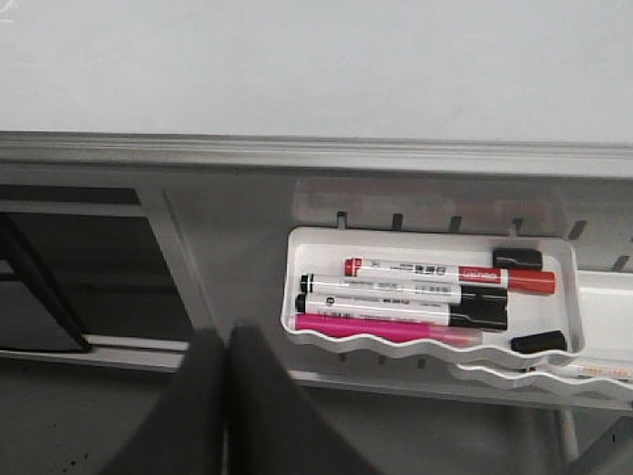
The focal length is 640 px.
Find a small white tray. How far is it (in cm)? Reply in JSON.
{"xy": [319, 251], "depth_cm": 48.9}
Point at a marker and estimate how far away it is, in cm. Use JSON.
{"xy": [540, 282], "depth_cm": 45.4}
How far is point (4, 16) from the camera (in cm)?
37.2
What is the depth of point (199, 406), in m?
0.085
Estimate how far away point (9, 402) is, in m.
1.204
